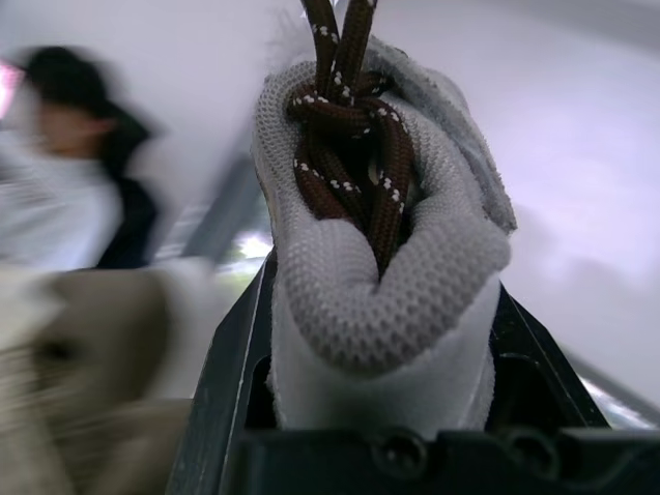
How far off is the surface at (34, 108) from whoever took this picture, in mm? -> 862 mm, roughly.
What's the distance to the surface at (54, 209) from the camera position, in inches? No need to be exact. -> Approximately 35 in.
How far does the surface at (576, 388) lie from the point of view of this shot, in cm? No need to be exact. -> Looks like 6 cm.
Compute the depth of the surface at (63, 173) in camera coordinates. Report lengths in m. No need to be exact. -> 0.89 m, roughly.
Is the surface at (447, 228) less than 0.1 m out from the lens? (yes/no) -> yes
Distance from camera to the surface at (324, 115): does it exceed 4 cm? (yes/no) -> yes
